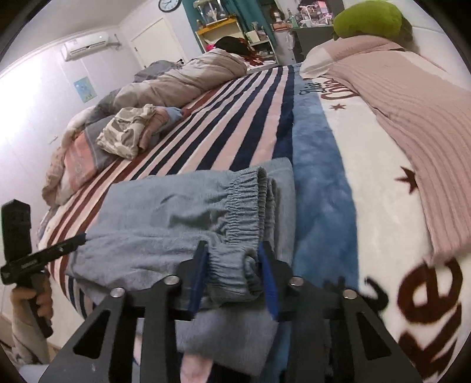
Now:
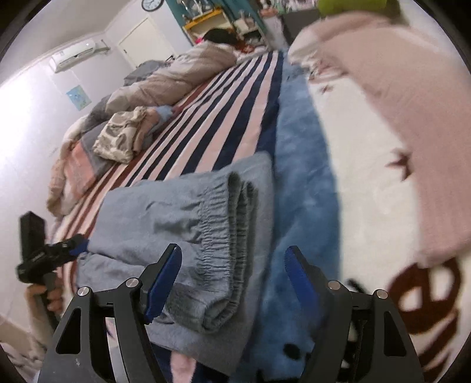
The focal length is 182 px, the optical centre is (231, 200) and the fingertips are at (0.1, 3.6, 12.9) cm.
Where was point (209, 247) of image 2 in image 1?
[235, 238]
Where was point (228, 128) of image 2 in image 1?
[242, 134]
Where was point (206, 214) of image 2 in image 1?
[234, 205]
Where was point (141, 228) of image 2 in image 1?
[153, 221]
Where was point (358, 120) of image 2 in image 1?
[369, 137]
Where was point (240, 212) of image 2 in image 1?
[267, 207]
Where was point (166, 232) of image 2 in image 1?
[184, 226]
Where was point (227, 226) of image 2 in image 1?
[257, 219]
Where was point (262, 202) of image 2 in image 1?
[286, 206]
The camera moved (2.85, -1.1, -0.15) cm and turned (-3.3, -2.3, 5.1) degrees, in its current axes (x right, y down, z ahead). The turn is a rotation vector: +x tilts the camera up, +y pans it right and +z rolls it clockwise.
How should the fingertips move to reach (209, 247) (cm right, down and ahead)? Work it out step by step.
In image 1: (235, 238)
Lens distortion: small
With the camera's turn undone = (235, 238) rotated by (3.3, 2.3, -5.1) degrees = (245, 226)
Shift in x = 245 − 209 = 36 px
Pixels from centre = 245 − 231 = 14 px
Depth = (focal length × move right − pixels from centre × move ahead) / shift = (182 × 2.85 − 14 × (-0.15)) / 36 = (518.7 − (-2.1)) / 36 = 520.8 / 36 = 14.5 cm
Right of the camera = (x − centre x) × depth / focal length = (209 − 231) × 14.5 / 182 = -1.8 cm
Down from the camera = (y − centre y) × depth / focal length = (247 − 200) × 14.5 / 182 = 3.7 cm
From the fingertips = (right, down, depth) − fingertips = (-1.8, 3.7, 14.5) − (0.1, 3.6, 12.9) = (-1.9, 0.1, 1.6) cm
Between the fingers? maybe
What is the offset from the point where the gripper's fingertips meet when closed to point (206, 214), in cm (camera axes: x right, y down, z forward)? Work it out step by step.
In image 1: (234, 205)
Lens distortion: small
With the camera's turn undone = (234, 205) rotated by (3.3, 2.3, -5.1) degrees = (241, 194)
Shift in x = 241 − 206 = 35 px
Pixels from centre = 241 − 231 = 10 px
Depth = (focal length × move right − pixels from centre × move ahead) / shift = (182 × 2.85 − 10 × (-0.15)) / 35 = (518.7 − (-1.5)) / 35 = 520.2 / 35 = 14.9 cm
Right of the camera = (x − centre x) × depth / focal length = (206 − 231) × 14.9 / 182 = -2.0 cm
Down from the camera = (y − centre y) × depth / focal length = (214 − 200) × 14.9 / 182 = 1.1 cm
From the fingertips = (right, down, depth) − fingertips = (-2.0, 1.1, 14.9) − (0.1, 3.6, 12.9) = (-2.1, -2.5, 2.0) cm
Between the fingers? no
